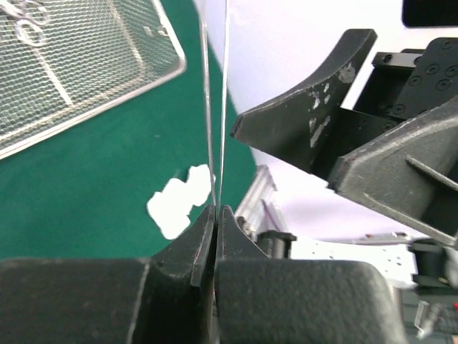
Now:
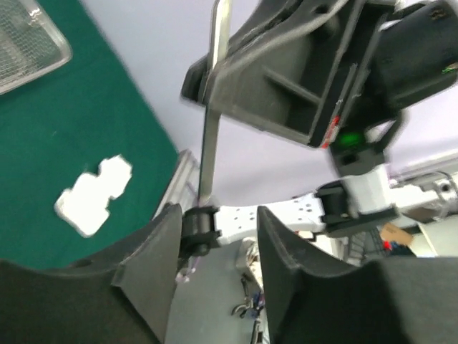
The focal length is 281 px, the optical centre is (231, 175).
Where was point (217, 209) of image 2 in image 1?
[294, 238]
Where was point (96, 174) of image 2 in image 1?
[185, 180]
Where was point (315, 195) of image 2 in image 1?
[408, 248]
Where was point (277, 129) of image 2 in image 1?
moved
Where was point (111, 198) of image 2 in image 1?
[193, 207]
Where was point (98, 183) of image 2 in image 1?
[184, 188]
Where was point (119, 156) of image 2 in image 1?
[205, 166]
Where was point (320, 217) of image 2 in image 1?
[412, 275]
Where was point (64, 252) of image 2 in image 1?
[147, 252]
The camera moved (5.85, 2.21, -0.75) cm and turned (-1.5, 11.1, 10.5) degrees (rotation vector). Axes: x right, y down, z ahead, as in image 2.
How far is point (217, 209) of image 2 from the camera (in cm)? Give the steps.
Match in image 1: (294, 238)
Lens distortion: small
Corrected for the turn = (294, 238) rotated by (1.5, -11.1, -10.5) degrees = (248, 222)
Shift in x = 248 - 217 = 31 px
Pixels from centre = 248 - 231 = 17 px
Depth = (focal length · move right - pixels from centre · move ahead) / shift = (281 · 5.85 - 17 · (-0.75)) / 31 = (1643.85 - (-12.75)) / 31 = 1656.6 / 31 = 53.4 cm
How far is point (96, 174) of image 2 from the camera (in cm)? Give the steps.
Match in image 1: (185, 180)
Lens distortion: small
Corrected for the turn = (185, 180) rotated by (1.5, -11.1, -10.5) degrees = (128, 187)
Shift in x = 128 - 96 = 32 px
Pixels from centre = 128 - 231 = -103 px
Depth = (focal length · move right - pixels from centre · move ahead) / shift = (281 · 5.85 - (-103) · (-0.75)) / 32 = (1643.85 - 77.25) / 32 = 1566.6 / 32 = 49.0 cm
